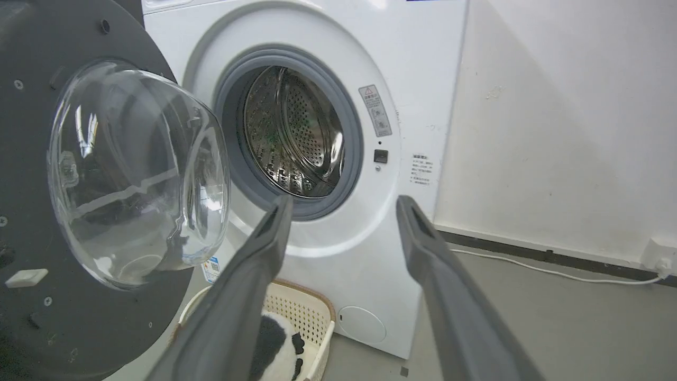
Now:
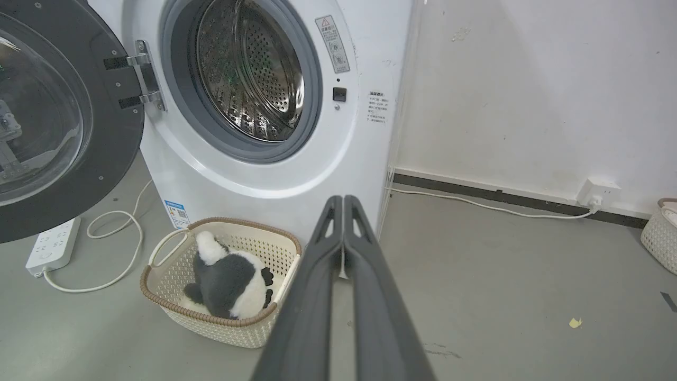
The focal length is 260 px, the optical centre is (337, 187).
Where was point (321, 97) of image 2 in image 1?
[362, 158]
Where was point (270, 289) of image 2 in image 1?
[300, 358]
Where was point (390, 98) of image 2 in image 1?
[435, 161]
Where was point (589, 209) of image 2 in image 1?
[657, 274]
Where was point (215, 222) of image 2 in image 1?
hidden
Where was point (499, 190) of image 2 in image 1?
[549, 251]
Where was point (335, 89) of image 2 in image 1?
[376, 151]
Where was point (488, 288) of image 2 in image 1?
[549, 369]
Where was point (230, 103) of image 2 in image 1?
[269, 159]
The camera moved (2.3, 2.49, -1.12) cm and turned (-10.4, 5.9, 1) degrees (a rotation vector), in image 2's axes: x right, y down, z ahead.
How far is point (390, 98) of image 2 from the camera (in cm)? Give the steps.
Same point in image 1: (435, 161)
Lens distortion: small
Without the rotation = (435, 161) rotated by (10.4, -5.9, -1) degrees = (407, 112)
Disparity in x = 407 − 390 = 17 px
Pixels from centre = 407 − 337 = 70 px
Depth = (focal length × move right − pixels from centre × move ahead) / disparity = (260 × 2.3 − 70 × (-1.12)) / 17 = (598 − (-78.4)) / 17 = 676.4 / 17 = 39.8 cm
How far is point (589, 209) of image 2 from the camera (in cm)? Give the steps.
Same point in image 1: (657, 274)
Lens distortion: too large to triangulate
Depth by eye ≈ 87.7 cm
